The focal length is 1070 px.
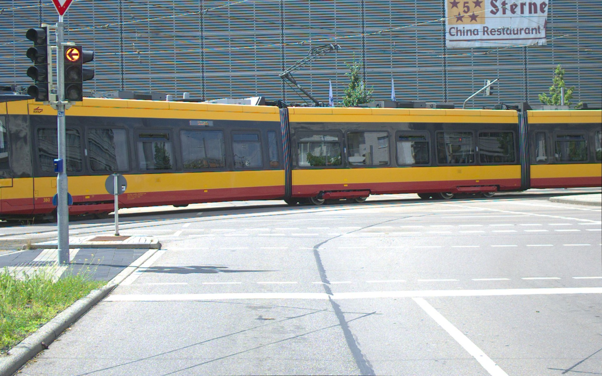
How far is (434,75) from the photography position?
7118cm

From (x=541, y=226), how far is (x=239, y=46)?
49.3 meters

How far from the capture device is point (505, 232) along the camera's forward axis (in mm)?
22512

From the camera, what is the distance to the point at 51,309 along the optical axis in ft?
33.5

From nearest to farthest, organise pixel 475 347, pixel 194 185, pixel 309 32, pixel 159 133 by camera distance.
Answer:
1. pixel 475 347
2. pixel 194 185
3. pixel 159 133
4. pixel 309 32

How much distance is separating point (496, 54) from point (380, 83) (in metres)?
7.89

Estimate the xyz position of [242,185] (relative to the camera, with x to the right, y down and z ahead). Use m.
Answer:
(-1.75, 0.04, 33.47)

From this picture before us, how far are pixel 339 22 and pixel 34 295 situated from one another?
6169cm

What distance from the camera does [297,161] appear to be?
35691mm

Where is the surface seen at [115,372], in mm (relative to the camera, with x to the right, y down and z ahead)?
(-1352, 1380, 7908)

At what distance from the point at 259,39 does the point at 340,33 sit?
5422 mm

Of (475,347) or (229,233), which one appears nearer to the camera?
(475,347)

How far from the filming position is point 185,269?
1526 centimetres

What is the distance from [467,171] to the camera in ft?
130

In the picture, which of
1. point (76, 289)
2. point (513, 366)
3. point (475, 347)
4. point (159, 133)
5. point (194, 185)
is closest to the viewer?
point (513, 366)

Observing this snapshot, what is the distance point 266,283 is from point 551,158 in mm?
29613

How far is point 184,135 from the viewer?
3488 cm

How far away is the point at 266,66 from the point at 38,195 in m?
45.0

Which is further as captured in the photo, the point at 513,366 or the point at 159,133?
the point at 159,133

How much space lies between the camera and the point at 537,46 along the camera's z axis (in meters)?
71.1

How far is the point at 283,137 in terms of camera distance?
35.5 metres

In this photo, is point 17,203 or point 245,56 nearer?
point 17,203

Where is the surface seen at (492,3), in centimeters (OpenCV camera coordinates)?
(1279, -1187, 7098)
